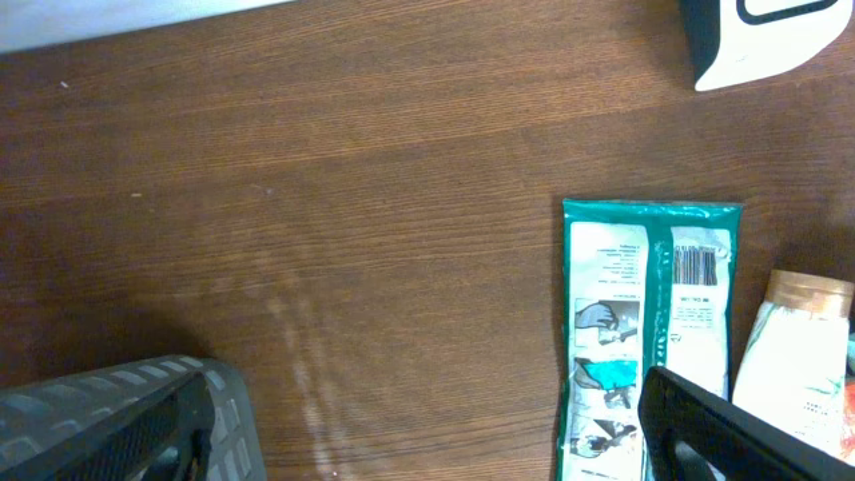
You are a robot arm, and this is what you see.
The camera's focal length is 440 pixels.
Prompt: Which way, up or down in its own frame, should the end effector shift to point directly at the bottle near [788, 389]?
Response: Shift down.

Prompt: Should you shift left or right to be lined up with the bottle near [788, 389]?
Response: It's right for the bottle near [788, 389].

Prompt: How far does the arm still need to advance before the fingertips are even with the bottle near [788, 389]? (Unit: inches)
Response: 7 inches.

